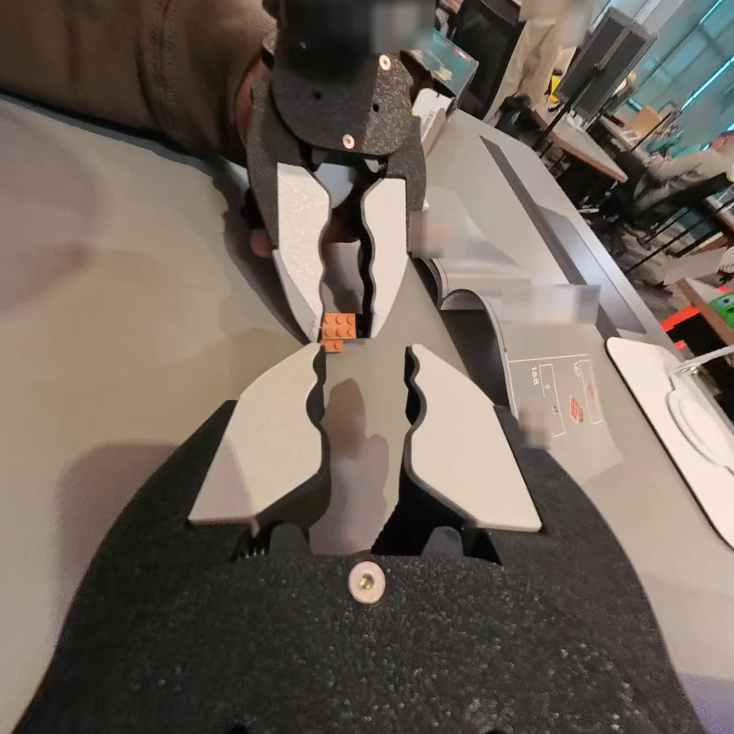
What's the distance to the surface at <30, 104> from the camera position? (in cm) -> It's 20.3 cm away.
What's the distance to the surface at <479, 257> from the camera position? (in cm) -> It's 31.9 cm away.
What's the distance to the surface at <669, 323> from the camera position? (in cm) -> It's 258.0 cm away.
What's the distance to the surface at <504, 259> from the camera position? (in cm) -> It's 33.7 cm away.
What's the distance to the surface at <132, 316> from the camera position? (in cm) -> It's 16.0 cm away.
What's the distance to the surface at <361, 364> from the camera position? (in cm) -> It's 20.5 cm away.
